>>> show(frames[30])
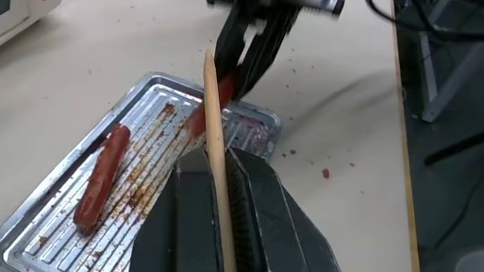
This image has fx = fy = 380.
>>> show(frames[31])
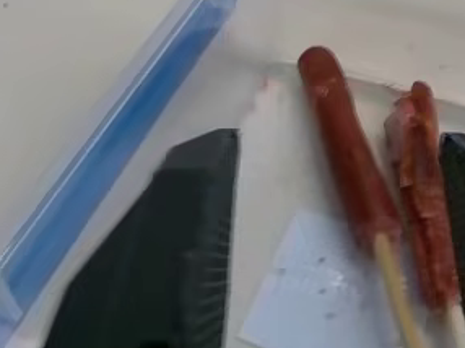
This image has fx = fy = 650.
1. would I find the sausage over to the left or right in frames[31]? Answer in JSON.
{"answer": "right"}
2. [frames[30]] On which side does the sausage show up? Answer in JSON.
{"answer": "left"}
